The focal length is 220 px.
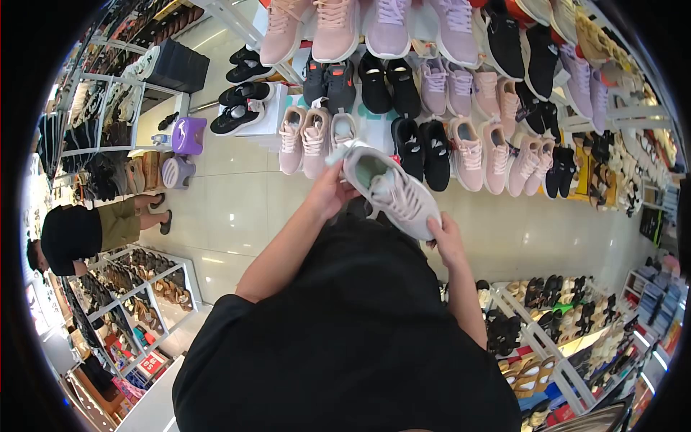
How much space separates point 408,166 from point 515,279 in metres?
1.522

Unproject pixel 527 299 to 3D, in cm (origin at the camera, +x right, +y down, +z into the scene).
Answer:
(136.9, 55.5, 133.7)

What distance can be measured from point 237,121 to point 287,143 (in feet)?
0.912

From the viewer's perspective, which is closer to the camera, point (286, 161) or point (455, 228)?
point (455, 228)

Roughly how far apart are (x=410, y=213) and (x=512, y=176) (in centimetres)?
62.1

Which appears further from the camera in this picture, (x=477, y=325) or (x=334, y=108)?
(x=334, y=108)

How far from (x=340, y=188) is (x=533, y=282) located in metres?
1.665

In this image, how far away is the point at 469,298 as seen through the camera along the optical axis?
0.377 metres

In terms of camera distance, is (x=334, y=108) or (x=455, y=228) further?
(x=334, y=108)

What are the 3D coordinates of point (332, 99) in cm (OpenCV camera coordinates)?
(-9.4, -47.2, 69.2)

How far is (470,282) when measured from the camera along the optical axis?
0.382m

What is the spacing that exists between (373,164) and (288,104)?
563 mm

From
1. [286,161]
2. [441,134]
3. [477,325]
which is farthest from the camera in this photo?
[286,161]

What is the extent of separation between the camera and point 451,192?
4.280 ft

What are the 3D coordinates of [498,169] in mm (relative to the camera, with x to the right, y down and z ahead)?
(491, -215, 640)

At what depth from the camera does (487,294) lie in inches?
49.32

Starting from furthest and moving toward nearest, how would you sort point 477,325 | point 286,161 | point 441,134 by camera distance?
point 286,161 > point 441,134 > point 477,325

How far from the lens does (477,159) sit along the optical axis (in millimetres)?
636

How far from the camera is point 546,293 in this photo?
1293mm

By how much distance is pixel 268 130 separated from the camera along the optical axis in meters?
0.761

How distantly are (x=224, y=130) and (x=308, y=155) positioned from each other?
0.431 meters

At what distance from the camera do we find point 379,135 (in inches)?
28.19

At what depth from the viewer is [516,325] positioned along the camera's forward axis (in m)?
0.857
